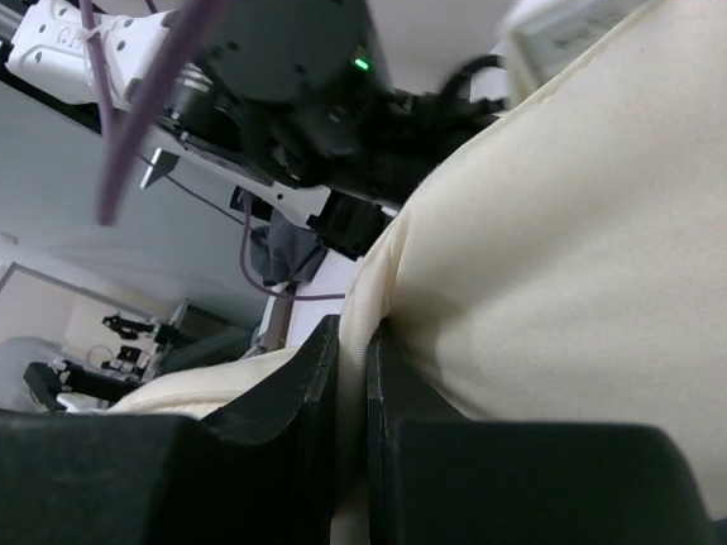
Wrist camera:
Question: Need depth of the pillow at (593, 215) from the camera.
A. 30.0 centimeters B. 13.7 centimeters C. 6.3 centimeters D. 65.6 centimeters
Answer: B

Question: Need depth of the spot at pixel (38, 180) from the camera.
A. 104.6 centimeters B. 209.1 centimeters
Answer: B

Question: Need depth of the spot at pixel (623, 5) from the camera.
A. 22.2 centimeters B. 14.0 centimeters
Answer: B

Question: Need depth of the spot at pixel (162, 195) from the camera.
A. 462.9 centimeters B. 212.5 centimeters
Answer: B

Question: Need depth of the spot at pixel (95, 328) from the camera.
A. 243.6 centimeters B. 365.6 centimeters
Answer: A

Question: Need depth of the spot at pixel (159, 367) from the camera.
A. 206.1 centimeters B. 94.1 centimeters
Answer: A

